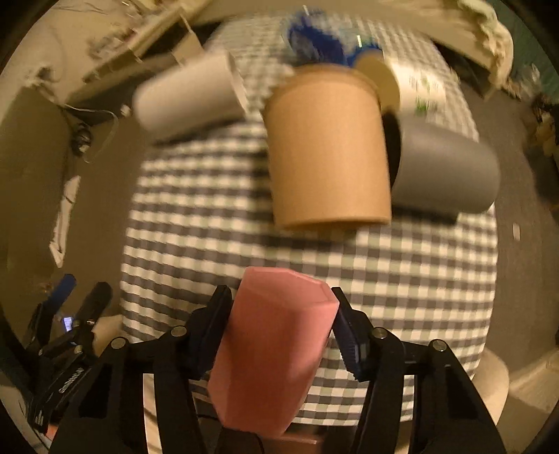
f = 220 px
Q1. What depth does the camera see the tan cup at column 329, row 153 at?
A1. approximately 99 millimeters

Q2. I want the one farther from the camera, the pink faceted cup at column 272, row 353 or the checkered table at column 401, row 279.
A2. the checkered table

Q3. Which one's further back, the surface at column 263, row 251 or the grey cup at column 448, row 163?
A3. the surface at column 263, row 251

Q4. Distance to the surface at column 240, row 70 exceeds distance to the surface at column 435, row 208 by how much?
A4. approximately 76 millimeters

